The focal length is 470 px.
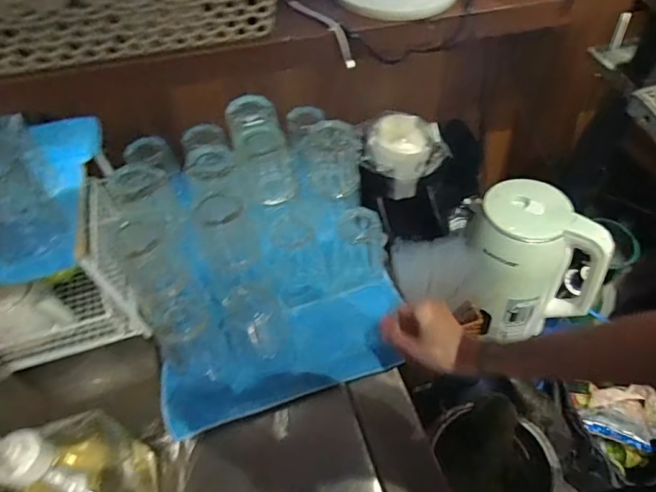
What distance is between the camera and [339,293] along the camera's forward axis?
71.5 centimetres

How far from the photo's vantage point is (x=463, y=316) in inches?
28.98

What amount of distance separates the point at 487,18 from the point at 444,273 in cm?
34.9

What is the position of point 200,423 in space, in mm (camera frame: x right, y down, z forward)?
(-157, 225, 599)

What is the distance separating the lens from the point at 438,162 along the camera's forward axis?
85.8 cm

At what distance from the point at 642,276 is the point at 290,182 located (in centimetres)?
108.6

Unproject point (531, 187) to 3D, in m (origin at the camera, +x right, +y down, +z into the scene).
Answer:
(0.315, -0.088, 0.710)

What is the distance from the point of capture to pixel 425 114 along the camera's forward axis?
0.948 metres

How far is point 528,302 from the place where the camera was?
73.1 centimetres

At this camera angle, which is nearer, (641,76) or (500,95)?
(641,76)

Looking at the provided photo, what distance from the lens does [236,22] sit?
53.6cm

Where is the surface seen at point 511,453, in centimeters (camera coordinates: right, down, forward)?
(32.9, 37.1, 79.3)

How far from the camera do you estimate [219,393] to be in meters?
0.615

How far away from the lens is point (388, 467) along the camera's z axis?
55.9 centimetres

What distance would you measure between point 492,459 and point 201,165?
680 mm

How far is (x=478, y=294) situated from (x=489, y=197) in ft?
0.499

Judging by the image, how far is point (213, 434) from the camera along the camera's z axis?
59.9cm

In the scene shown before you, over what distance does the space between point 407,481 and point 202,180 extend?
449mm

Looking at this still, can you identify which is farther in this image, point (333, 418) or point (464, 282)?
point (464, 282)

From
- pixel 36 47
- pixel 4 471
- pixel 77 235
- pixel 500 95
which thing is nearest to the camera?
pixel 4 471

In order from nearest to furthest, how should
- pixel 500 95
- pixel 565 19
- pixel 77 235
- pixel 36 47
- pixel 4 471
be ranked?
pixel 4 471, pixel 36 47, pixel 77 235, pixel 565 19, pixel 500 95

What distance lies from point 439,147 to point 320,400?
496mm
